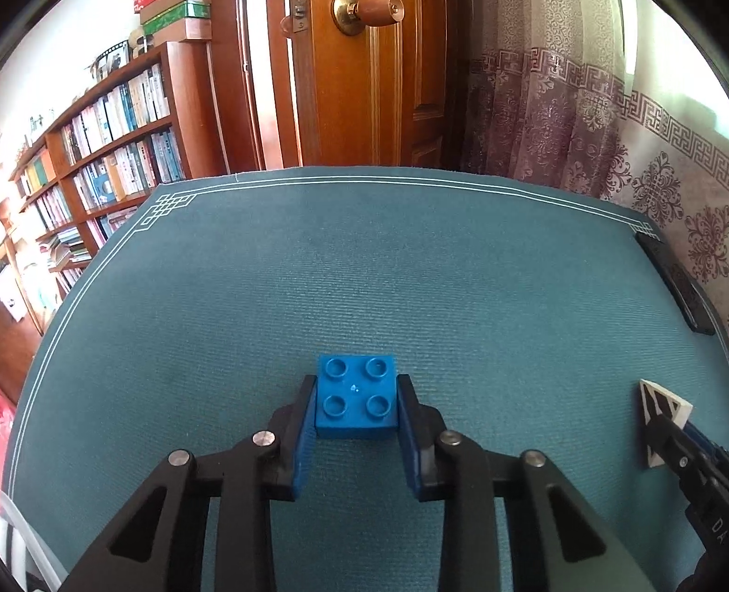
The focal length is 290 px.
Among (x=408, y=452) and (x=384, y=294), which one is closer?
(x=408, y=452)

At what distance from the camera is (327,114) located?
313mm

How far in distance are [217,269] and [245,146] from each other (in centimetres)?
93.1

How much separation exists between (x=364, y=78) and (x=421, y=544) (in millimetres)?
485

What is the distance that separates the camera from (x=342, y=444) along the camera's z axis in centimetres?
10.9

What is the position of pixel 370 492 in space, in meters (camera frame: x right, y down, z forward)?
(0.003, 0.077, 0.094)

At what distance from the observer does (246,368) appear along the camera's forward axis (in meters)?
0.134

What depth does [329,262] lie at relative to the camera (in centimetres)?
19.1

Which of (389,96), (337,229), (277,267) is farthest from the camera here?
(389,96)

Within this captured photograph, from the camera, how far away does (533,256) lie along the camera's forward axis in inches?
7.88

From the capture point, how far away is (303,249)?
0.664 ft

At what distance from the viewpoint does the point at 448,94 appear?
0.580 meters

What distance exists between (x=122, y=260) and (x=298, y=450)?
0.896 ft

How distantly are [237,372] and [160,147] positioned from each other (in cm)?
102.2

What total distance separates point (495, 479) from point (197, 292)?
19.6cm

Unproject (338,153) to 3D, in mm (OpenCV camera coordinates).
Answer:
(-35, -199, 364)

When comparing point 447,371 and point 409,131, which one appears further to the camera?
point 409,131

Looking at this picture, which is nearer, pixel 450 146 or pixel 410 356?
pixel 410 356

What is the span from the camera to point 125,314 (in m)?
0.160

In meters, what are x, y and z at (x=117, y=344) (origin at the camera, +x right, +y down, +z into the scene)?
(-0.170, 0.031, 0.141)

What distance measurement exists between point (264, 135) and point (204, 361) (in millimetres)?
1059

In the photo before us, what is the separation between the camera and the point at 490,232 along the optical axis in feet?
0.722

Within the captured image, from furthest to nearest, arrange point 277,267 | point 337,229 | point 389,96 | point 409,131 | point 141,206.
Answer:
point 409,131
point 389,96
point 141,206
point 337,229
point 277,267
